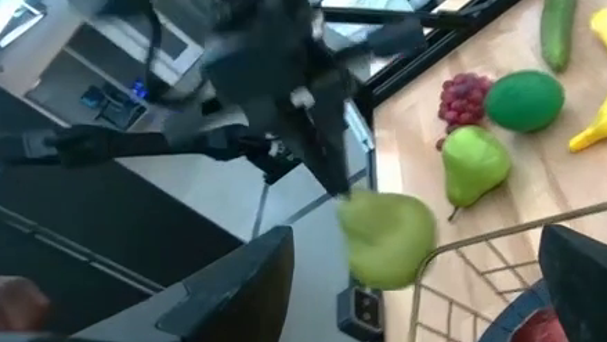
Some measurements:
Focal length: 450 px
1. If the image were flipped horizontally, which would be further left, the green pear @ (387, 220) or the dark green fruit @ (526, 96)?
the dark green fruit
2. To grab the green pear from the side while staying clear of the dark green fruit @ (526, 96), approach from its left or right side, camera's view?
left
